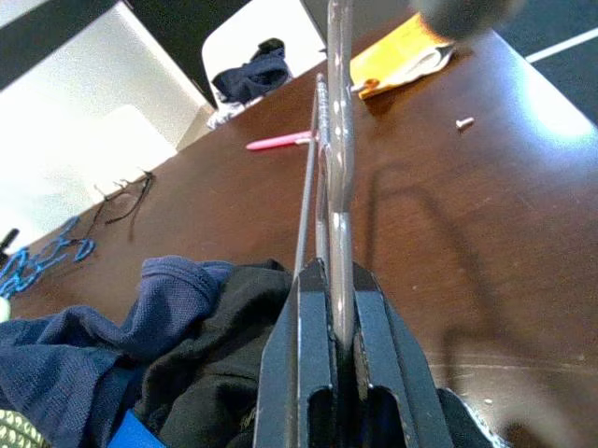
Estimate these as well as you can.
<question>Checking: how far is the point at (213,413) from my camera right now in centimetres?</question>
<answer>Looks like 15.2 centimeters.</answer>
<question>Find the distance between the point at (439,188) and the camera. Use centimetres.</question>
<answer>Somewhere near 27.5 centimeters.</answer>
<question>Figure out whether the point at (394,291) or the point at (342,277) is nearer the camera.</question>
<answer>The point at (342,277), I think.</answer>
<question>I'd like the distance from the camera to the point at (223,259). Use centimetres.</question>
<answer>Its depth is about 37.8 centimeters.</answer>
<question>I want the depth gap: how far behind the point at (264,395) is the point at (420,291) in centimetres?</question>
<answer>Depth difference is 16.4 centimeters.</answer>
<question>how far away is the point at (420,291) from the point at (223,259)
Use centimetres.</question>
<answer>21.5 centimeters or so.</answer>
